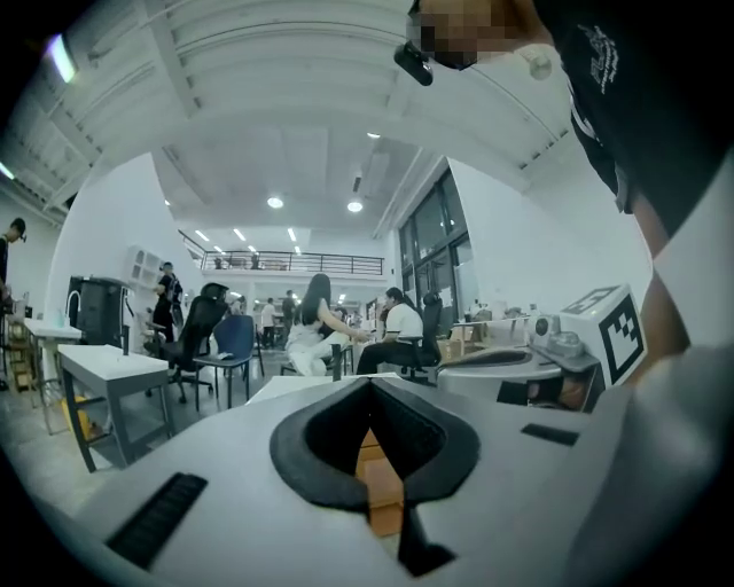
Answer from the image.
farther from camera (the surface at (432,198) vs the surface at (509,245))	surface at (432,198)
the surface at (466,298) camera depth (m)	3.37
distance camera to the surface at (482,318) (m)	1.84
measured distance the surface at (466,298) to the surface at (327,131) (m)	4.74
camera range to the surface at (327,131) (m)	2.95
the surface at (319,245) depth (m)	6.37
